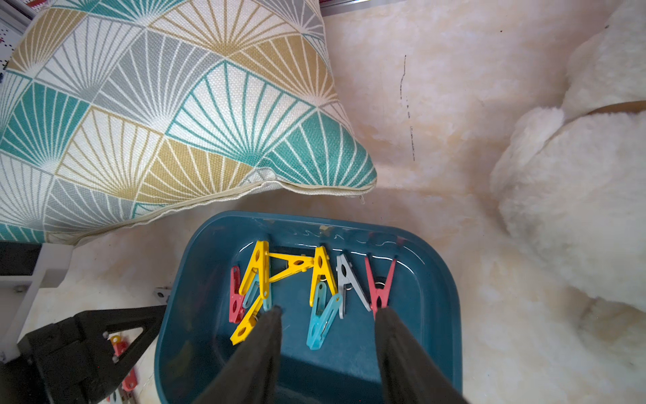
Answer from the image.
The straight-line distance between the gripper tips and the yellow clothespin @ <252, 312> is 18.1 centimetres.
From the end effector fingertips to the light blue clothespin @ <324, 313> it is 13.9 centimetres.
To be level with the grey clothespin @ <346, 276>, the gripper must still advance 11.1 centimetres.
The left-right offset of the grey clothespin @ <346, 276> with respect to the end effector is 2.1 centimetres right.
